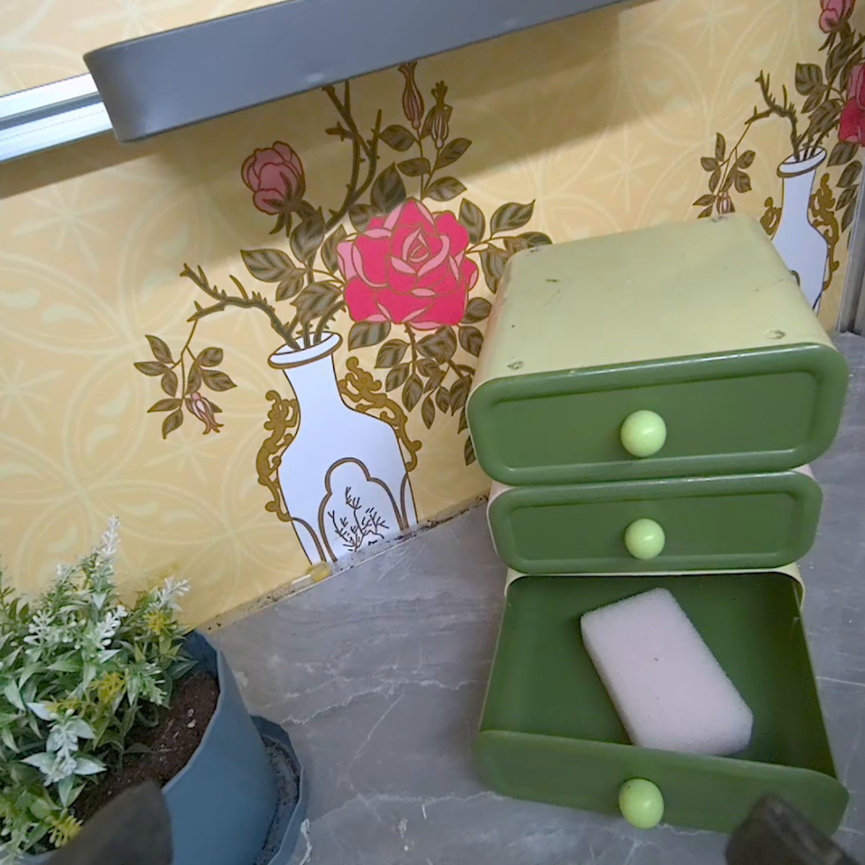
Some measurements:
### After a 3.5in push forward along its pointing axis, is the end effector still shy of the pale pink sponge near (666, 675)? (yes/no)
Yes.

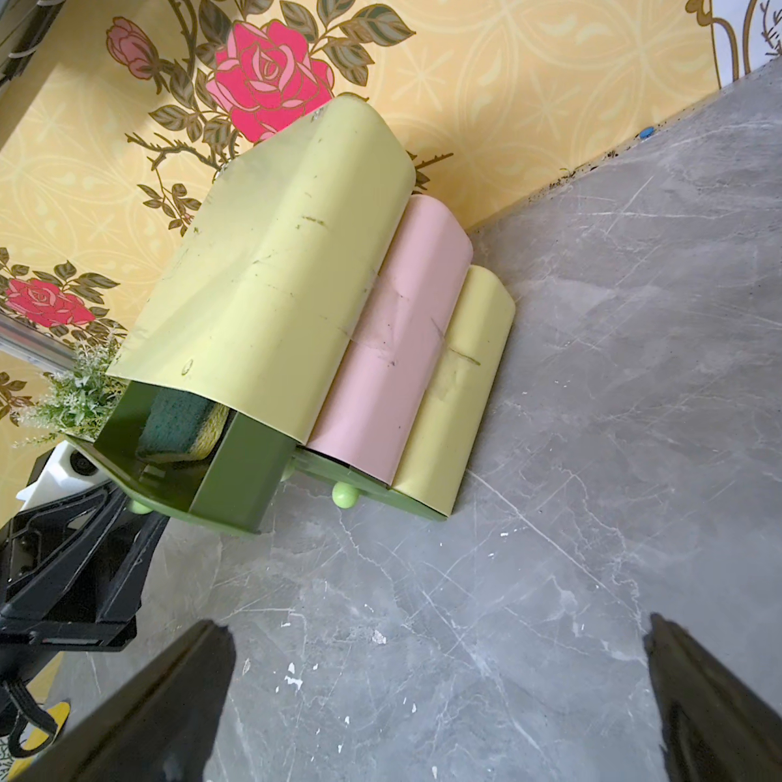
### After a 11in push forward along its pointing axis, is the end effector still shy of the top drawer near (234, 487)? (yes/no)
No.

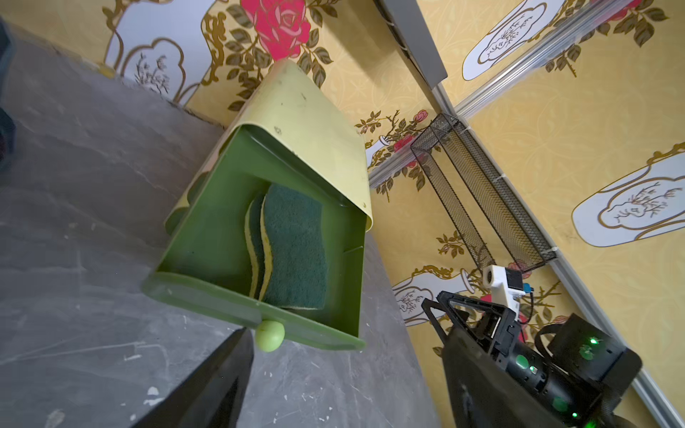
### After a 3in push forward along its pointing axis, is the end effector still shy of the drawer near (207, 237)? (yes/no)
Yes.

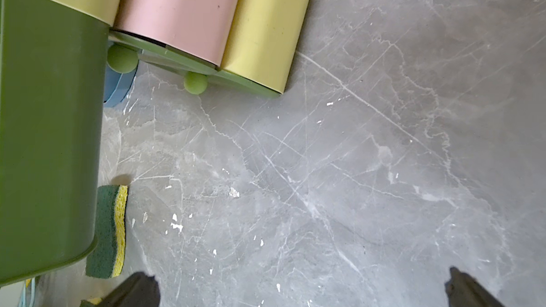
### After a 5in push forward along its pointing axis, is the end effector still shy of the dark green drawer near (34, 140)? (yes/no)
No.

